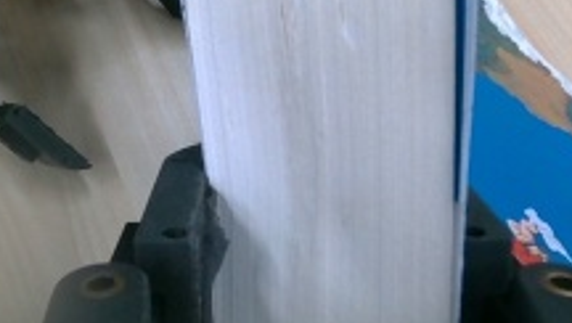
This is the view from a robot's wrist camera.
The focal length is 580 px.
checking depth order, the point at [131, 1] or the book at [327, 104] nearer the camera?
That's the book at [327, 104].
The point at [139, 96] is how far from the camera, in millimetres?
Maybe 270 mm.
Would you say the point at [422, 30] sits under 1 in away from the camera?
No.
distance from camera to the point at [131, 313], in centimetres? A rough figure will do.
I'd say 6 cm.
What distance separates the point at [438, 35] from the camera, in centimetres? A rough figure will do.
Somewhere near 7 cm.
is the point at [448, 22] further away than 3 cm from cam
Yes.
